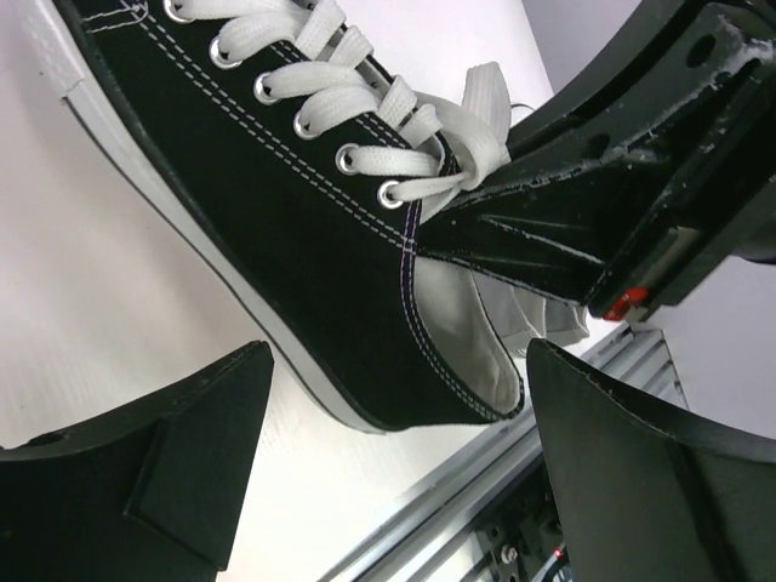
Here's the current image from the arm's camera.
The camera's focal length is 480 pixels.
Looking at the image, is the black sneaker situated on the gripper's left or right? left
Given the gripper's current pointing direction, how far ahead of the fingertips is the black sneaker? [cm] A rough figure will do. Number only. 4
